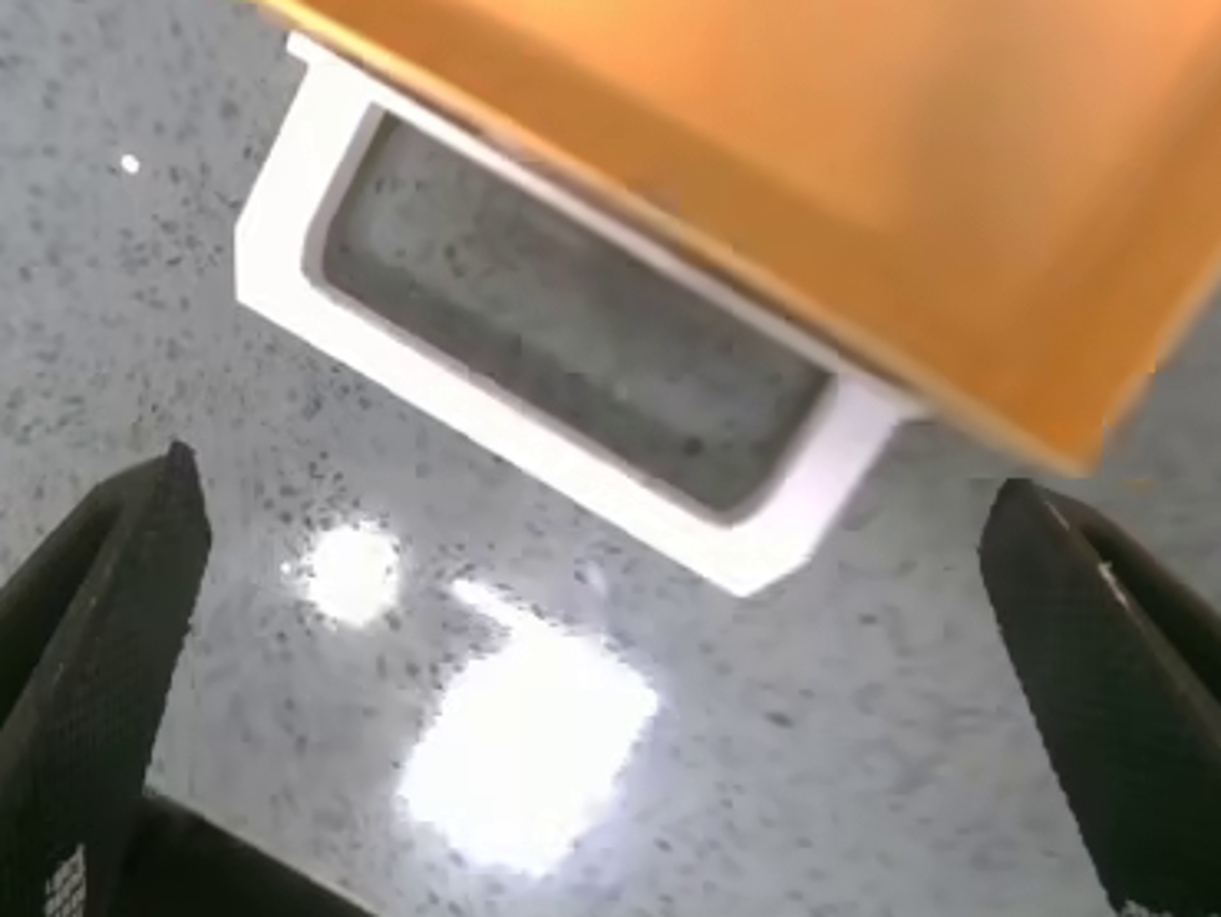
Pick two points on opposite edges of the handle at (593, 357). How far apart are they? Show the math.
Physical size ≈ 14.6 cm
Endpoints: (264, 162), (839, 504)
Size in the image = sqrt((839 - 264)^2 + (504 - 162)^2) = 669 px
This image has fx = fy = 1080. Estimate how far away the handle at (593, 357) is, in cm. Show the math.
Distance = focal length * physical size / size in the image = 1080 * 14.6 / 669 = 23.6 cm
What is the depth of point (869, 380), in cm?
22.3
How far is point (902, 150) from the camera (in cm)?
25.1
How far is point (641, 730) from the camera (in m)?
0.285
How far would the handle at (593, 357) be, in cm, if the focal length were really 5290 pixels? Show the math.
Distance = focal length * physical size / size in the image = 5290 * 14.6 / 669 = 115.4 cm
